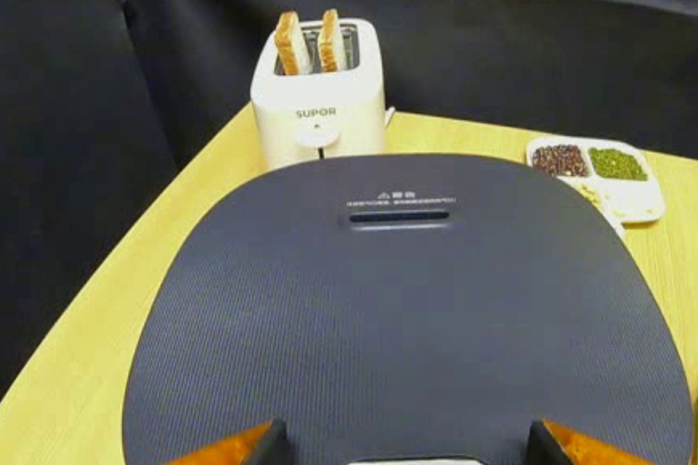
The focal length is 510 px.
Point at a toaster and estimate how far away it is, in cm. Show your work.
Location: (316, 106)
Endpoints: (250, 101), (382, 82)
Span in pixels = √((382 - 250)² + (101 - 82)²) = 133 px
Actual span ≈ 11.8 cm
Depth = focal length × actual span / span in pixels = 510 × 11.8 / 133 = 45.2 cm
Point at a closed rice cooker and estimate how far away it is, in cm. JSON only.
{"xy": [397, 334], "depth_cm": 19.3}
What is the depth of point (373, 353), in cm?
18.6
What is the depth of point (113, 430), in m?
0.336
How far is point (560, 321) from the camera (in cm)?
19.8
